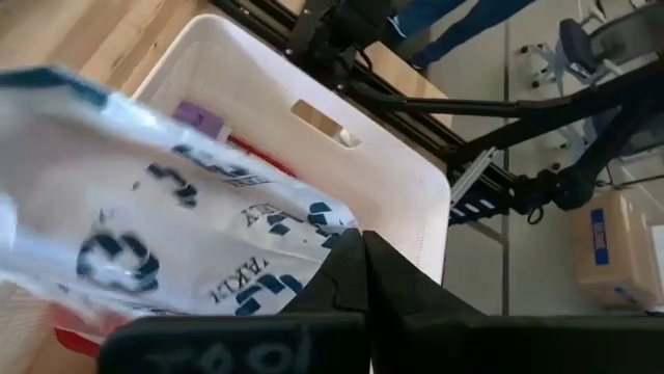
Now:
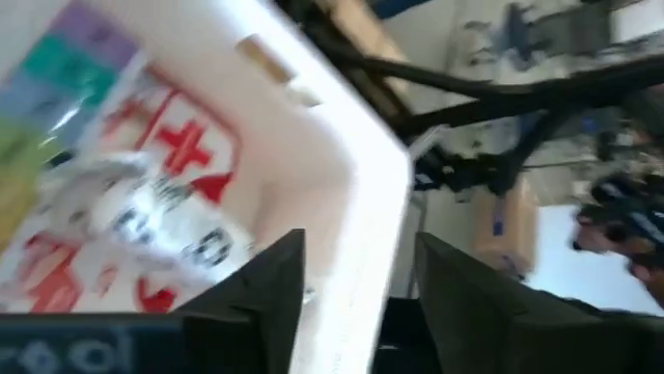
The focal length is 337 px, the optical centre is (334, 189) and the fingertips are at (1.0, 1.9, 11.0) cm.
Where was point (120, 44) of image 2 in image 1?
[213, 121]
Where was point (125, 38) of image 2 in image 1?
[217, 117]
